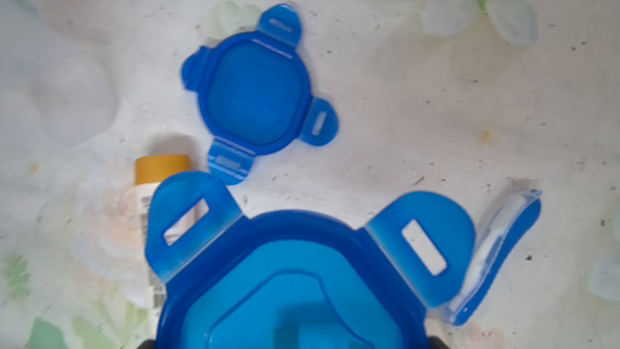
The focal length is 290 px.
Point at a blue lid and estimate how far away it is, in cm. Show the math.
Pixel: (249, 80)
Endpoints: (202, 115), (308, 74)
Apparent size = sqrt((308 - 202)^2 + (115 - 74)^2) = 114 px
Real size: about 8.7 cm
Depth = focal length * real size / apparent size = 290 * 8.7 / 114 = 22.1 cm
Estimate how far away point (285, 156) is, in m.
0.23
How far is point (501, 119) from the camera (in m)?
0.22
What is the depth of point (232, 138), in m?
0.22
